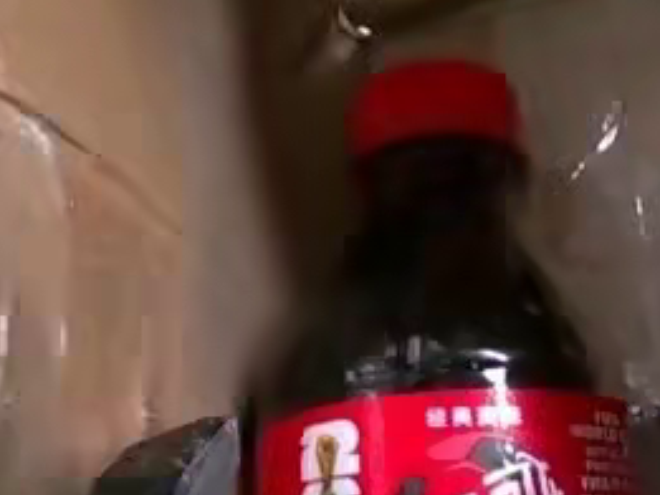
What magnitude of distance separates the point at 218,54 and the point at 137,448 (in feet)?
0.257

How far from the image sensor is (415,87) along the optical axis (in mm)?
143

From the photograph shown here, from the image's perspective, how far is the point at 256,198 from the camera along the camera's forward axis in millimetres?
153

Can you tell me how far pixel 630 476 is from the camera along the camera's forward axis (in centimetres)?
12.0

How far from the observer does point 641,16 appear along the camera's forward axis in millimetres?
167

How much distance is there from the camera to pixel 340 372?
12.8 cm

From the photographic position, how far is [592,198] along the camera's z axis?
0.162 m

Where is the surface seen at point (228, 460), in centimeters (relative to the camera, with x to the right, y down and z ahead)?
(-1.0, 2.1, 9.5)

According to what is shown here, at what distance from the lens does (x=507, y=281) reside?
0.441ft

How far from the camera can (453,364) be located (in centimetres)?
12.4

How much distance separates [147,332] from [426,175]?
45 mm

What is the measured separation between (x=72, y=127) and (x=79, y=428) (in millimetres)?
32

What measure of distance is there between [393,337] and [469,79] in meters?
0.039

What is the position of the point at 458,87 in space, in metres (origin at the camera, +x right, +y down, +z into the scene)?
(0.018, -0.022, 0.142)

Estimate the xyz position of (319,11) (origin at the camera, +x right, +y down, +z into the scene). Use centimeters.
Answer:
(-0.2, -4.0, 17.7)

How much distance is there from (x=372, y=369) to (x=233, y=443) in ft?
0.110

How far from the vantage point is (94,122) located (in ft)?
0.370
